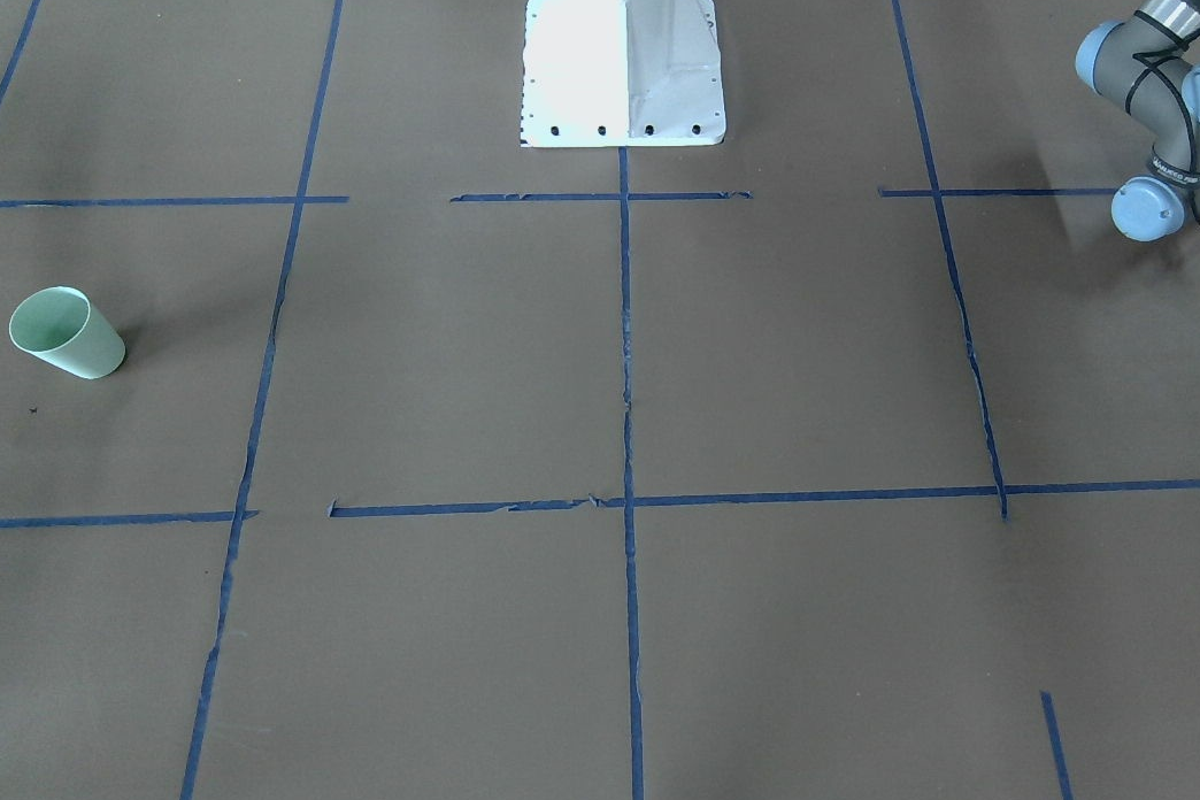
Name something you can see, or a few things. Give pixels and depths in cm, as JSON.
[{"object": "white mounting column", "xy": [604, 67], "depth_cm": 99.7}]
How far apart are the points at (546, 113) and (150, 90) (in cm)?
51.4
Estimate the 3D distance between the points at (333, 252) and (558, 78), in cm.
37.2
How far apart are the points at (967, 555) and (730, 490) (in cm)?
25.5
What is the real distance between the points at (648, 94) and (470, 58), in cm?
25.4
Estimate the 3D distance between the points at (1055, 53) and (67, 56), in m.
1.350
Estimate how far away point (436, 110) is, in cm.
104.4
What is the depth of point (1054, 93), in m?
1.102
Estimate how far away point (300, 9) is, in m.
1.101
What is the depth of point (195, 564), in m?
0.787
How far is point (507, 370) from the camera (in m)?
0.891
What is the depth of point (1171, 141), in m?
0.873
